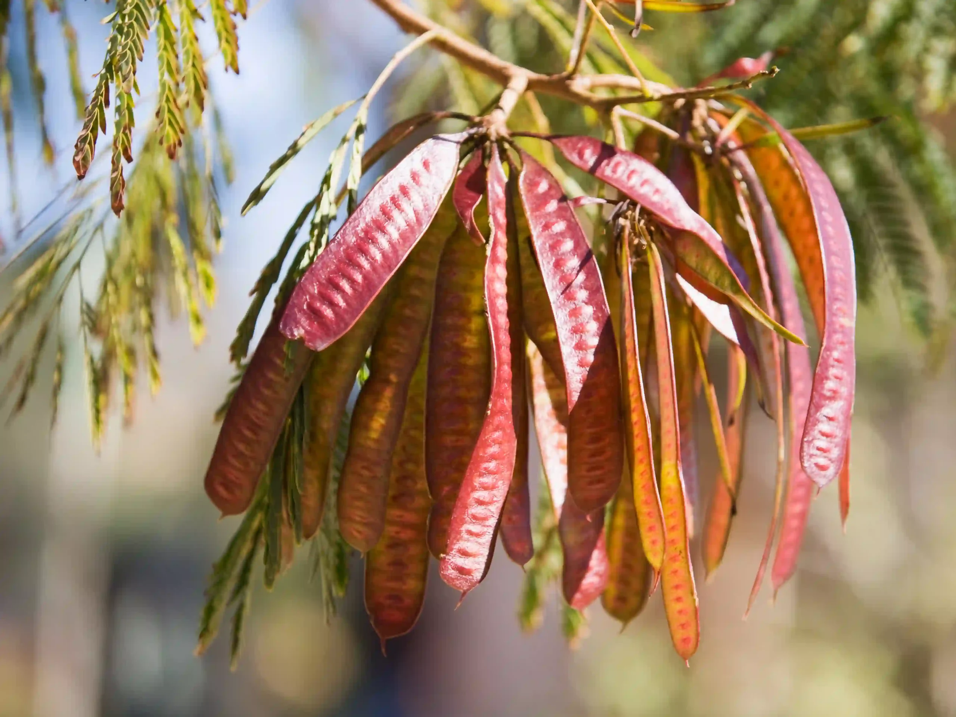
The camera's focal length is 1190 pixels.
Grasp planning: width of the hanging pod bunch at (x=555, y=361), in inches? 8.5 in
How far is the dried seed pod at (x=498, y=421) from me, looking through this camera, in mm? 337 mm
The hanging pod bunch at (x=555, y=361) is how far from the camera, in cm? 36.6 cm
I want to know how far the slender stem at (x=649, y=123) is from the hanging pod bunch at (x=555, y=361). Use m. 0.108 m
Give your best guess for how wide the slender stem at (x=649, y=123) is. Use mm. 3 mm
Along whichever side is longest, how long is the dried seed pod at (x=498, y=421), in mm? 126 mm
